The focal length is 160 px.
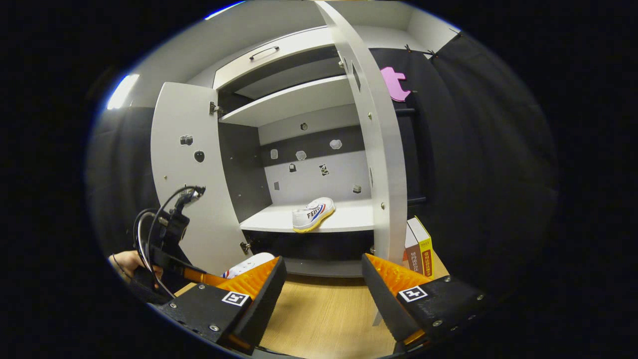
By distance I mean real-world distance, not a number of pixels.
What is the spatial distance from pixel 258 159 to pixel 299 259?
1.815ft

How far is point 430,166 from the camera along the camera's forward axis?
0.64 m

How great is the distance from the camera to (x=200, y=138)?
0.41 meters

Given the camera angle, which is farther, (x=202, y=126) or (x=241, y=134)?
(x=241, y=134)

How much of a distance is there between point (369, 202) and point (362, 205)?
4.4 centimetres

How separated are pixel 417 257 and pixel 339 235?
0.43 meters

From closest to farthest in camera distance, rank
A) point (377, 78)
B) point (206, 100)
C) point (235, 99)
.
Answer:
point (377, 78) < point (206, 100) < point (235, 99)

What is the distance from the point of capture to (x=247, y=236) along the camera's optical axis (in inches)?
22.75

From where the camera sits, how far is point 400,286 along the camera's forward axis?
0.08m

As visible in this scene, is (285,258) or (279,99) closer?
(279,99)

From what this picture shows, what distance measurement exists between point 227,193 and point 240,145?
0.819 feet

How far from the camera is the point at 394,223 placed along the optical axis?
0.13 meters

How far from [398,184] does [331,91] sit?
1.568 ft

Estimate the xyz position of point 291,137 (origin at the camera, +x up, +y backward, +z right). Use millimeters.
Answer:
(244, -698, -131)

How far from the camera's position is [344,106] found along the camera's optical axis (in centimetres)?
61.0

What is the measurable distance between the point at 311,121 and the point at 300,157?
0.627ft

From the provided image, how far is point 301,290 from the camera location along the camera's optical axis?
0.53m

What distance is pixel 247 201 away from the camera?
63.1cm

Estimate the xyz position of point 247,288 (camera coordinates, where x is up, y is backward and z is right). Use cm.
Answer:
(-8.6, -8.1, -5.2)

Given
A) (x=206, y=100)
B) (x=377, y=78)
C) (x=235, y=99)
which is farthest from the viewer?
(x=235, y=99)

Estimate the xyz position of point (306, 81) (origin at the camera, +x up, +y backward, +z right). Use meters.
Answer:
(0.544, -0.597, -0.062)

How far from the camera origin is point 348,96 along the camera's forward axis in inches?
20.06
